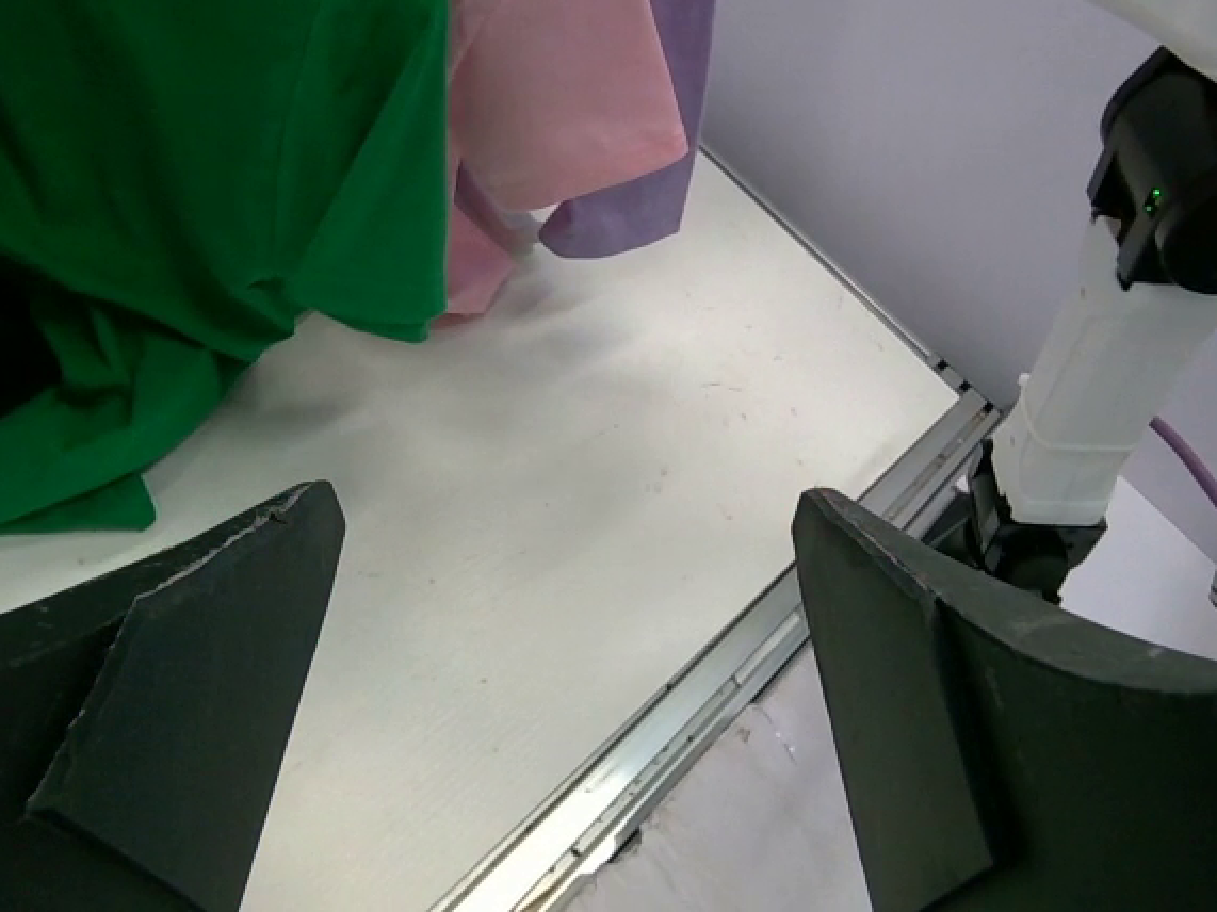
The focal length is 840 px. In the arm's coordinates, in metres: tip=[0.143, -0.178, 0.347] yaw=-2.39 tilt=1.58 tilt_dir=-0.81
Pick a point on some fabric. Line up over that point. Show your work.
Fabric: at (186, 82)
Going straight down, the gripper lands at: (319, 869)
Gap right in the picture ≈ -0.144 m
Gap up in the picture ≈ 0.270 m
Picture right, in the arm's axes = (cos(yaw), sin(yaw)) = (cos(-2.39), sin(-2.39)) = (-0.731, -0.683)
Picture up, in the arm's axes = (-sin(yaw), cos(yaw)) = (0.683, -0.731)
Move = gap right · picture right + gap up · picture up = -0.144 · (-0.731, -0.683) + 0.270 · (0.683, -0.731) = (0.290, -0.099) m
New position = tip + move = (0.143, -0.178) + (0.290, -0.099) = (0.433, -0.277) m
Distance to move = √(0.290² + (-0.099)²) = 0.306 m
Lined up before the move (within 0.02 m)? 0.306 ≥ 0.02, so no
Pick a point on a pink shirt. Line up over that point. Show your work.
Pink shirt: at (563, 111)
Going straight down, the gripper lands at: (319, 869)
Gap right in the picture ≈ 0.030 m
Gap up in the picture ≈ 0.320 m
Picture right, in the arm's axes = (cos(yaw), sin(yaw)) = (cos(-2.39), sin(-2.39)) = (-0.731, -0.683)
Picture up, in the arm's axes = (-sin(yaw), cos(yaw)) = (0.683, -0.731)
Move = gap right · picture right + gap up · picture up = 0.030 · (-0.731, -0.683) + 0.320 · (0.683, -0.731) = (0.197, -0.254) m
New position = tip + move = (0.143, -0.178) + (0.197, -0.254) = (0.340, -0.432) m
Distance to move = √(0.197² + (-0.254)²) = 0.321 m
Lined up before the move (within 0.02 m)? 0.321 ≥ 0.02, so no
